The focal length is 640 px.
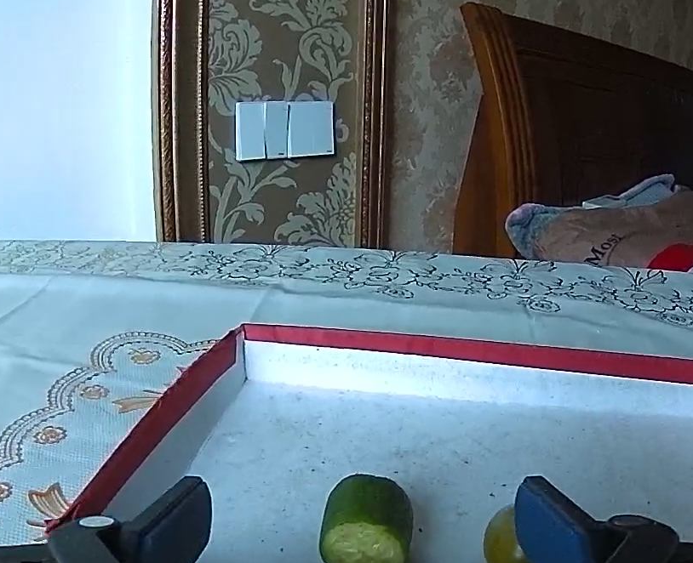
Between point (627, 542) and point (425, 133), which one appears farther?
point (425, 133)

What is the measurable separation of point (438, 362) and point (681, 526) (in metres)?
0.158

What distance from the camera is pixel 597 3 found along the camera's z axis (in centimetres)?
148.1

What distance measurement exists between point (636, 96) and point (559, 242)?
0.715m

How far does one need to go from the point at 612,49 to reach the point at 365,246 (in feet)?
3.022

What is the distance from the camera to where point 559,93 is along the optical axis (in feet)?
4.261

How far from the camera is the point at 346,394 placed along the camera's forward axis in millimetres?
351

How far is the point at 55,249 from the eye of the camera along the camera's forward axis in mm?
643

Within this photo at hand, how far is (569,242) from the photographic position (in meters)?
1.095

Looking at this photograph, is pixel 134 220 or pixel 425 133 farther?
pixel 425 133

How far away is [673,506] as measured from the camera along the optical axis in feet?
0.822

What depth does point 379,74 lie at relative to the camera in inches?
42.13

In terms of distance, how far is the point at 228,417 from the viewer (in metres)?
0.326

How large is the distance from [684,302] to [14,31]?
88.4 centimetres

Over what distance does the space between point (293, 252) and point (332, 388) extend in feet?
0.968

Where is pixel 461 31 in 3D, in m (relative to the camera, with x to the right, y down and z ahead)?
(0.229, -0.516, 1.222)

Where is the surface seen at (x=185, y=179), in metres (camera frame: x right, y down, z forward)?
(-0.234, -0.151, 0.901)

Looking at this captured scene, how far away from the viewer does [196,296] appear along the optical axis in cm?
50.4

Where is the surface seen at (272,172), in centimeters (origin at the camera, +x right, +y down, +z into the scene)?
(-11.7, -17.3, 99.4)

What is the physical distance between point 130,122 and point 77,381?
23.52 inches

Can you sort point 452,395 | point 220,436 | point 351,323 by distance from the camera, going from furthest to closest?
point 351,323, point 452,395, point 220,436

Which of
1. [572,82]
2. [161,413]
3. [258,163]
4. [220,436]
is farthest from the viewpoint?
[572,82]

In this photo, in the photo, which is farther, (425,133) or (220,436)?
(425,133)
